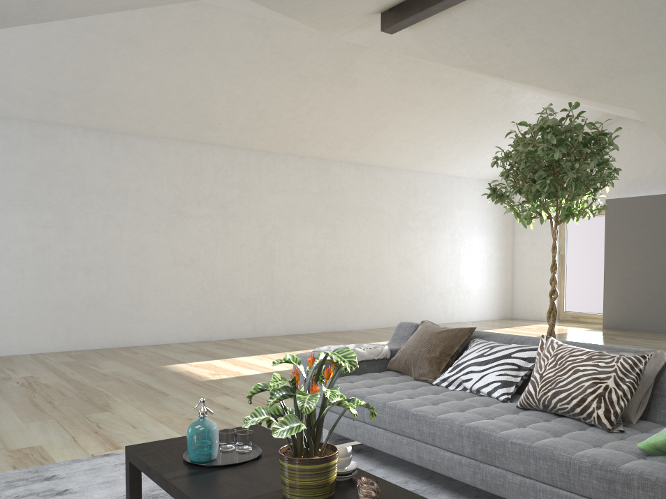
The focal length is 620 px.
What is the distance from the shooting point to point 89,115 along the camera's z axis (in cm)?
783

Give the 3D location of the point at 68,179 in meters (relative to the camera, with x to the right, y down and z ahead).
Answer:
(-3.24, -0.85, 7.92)

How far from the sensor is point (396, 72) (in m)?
8.22

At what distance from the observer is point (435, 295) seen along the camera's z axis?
37.2ft

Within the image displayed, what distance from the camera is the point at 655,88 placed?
20.5 ft

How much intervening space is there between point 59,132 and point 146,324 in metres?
2.60

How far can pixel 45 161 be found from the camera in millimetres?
7792

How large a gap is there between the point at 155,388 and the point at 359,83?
482 centimetres

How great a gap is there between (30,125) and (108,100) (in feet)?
3.22

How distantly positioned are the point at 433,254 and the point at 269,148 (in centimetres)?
374

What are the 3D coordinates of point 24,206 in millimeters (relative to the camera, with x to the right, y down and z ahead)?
(-3641, -491, 7647)

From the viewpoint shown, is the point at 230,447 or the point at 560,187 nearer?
the point at 230,447

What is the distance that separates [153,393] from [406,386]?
8.80ft

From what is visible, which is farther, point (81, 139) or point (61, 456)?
point (81, 139)

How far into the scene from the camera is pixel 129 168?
27.4 ft

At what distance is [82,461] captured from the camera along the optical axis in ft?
11.0

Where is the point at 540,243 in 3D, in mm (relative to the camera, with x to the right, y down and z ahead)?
(4094, -128, 12041)

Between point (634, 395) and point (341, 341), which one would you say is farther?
point (341, 341)

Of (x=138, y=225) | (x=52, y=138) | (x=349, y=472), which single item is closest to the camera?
(x=349, y=472)

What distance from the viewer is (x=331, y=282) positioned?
10063 millimetres

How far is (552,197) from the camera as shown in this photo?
351 cm

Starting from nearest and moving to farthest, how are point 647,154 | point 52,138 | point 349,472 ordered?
point 349,472, point 52,138, point 647,154

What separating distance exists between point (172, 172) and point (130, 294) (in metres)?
1.73
